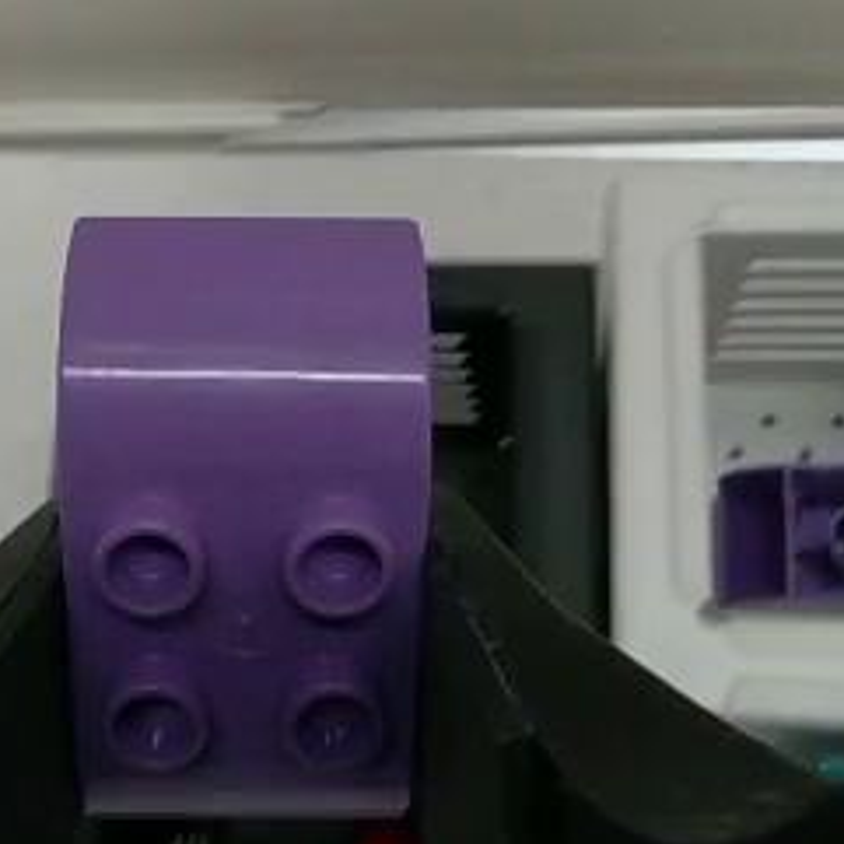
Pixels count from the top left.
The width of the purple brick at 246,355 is 0.031 m.
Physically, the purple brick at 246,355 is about 0.055 m in length.
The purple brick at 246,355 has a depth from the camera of 0.117 m.
